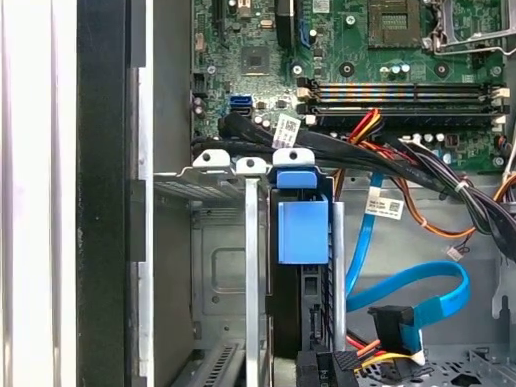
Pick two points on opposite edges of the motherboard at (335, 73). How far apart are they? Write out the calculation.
Real size ~ 24.2 cm
Edge pixels: (192, 73), (503, 73)
Apparent size = 503 - 192 = 311 px
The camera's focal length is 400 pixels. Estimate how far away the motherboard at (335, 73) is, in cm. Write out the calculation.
Depth = focal length * real size / apparent size = 400 * 24.2 / 311 = 31.1 cm
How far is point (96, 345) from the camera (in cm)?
14.6
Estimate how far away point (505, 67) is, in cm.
32.2
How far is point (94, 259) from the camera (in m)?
0.147
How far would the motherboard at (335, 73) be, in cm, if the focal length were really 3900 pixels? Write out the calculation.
Depth = focal length * real size / apparent size = 3900 * 24.2 / 311 = 303.5 cm
